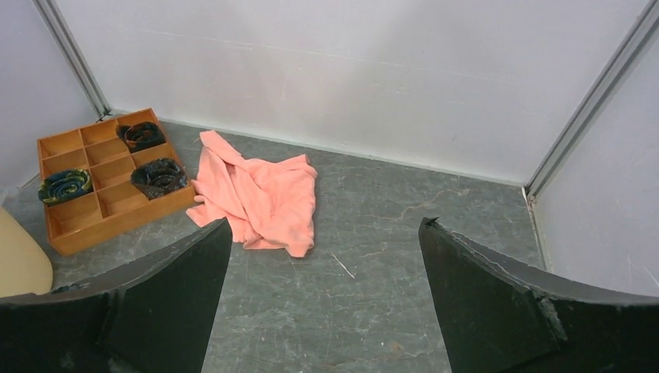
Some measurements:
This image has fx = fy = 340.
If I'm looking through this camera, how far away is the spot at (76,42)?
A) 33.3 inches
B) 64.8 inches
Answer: A
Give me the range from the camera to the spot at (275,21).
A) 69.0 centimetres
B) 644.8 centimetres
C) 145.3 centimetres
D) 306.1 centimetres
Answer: A
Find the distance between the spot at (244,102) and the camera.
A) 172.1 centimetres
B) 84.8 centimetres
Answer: B
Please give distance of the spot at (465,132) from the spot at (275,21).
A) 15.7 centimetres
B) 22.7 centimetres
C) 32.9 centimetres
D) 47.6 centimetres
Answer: D
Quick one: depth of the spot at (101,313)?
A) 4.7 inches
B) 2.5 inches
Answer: B
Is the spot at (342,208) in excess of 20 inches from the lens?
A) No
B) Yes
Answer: B
